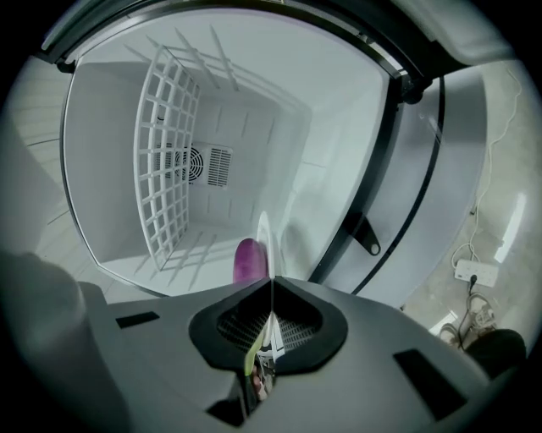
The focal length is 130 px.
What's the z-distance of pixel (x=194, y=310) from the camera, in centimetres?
about 5.0 cm

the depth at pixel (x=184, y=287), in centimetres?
about 20.8 cm

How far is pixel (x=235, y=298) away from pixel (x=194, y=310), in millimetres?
about 25 mm

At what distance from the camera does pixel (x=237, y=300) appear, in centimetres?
about 6.5 cm

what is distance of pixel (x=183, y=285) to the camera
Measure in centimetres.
about 21.1 cm

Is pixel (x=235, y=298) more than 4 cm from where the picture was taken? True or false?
true

